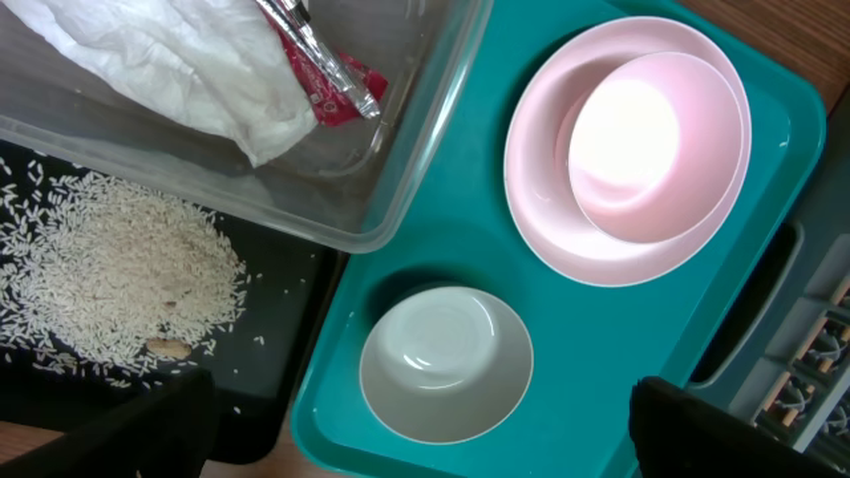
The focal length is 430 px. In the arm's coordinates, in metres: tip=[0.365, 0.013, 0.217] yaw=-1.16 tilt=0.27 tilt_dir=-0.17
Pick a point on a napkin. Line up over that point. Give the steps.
Napkin: pixel (173, 67)
Going straight down, the gripper lands at: (379, 217)
Error right in the image ≈ -0.112 m
Error up in the image ≈ 0.093 m
Image right, in the arm's axes = (cos(yaw), sin(yaw)) = (cos(-1.16), sin(-1.16)) = (0.399, -0.917)
Image up, in the arm's axes = (-sin(yaw), cos(yaw)) = (0.917, 0.399)
Move = error right × image right + error up × image up = -0.112 × (0.399, -0.917) + 0.093 × (0.917, 0.399) = (0.041, 0.140) m
Goal = tip + move = (0.365, 0.013) + (0.041, 0.140) = (0.406, 0.153) m
Length of the move = √(0.041² + 0.140²) = 0.146 m
Lined up to begin with (within 0.02 m)? 0.146 ≥ 0.02, so no
